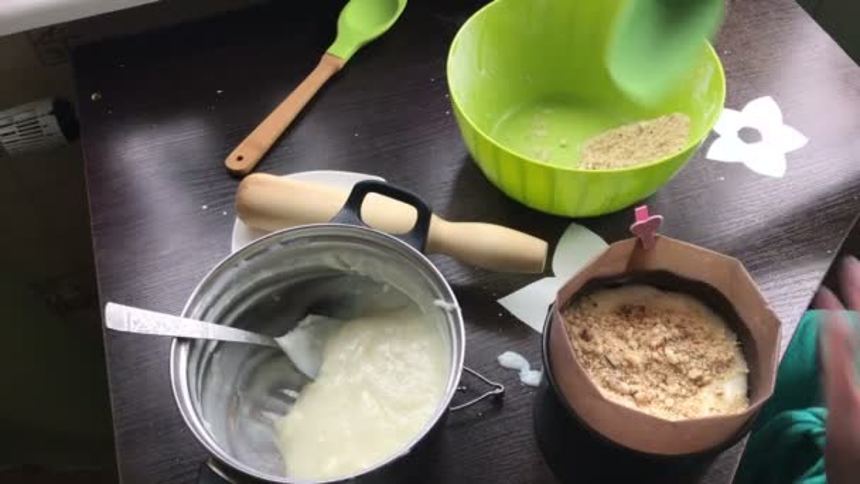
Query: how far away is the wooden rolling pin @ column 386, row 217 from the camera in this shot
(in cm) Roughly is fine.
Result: 96 cm
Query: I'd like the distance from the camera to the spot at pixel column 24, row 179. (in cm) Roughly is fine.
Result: 135 cm
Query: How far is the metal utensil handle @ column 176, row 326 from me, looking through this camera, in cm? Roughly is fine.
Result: 81 cm
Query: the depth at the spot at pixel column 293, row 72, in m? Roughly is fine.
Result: 1.17 m
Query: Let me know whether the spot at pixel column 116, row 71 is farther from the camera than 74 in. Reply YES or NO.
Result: NO
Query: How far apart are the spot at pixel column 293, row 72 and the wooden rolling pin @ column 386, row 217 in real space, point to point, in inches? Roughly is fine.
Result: 11 in
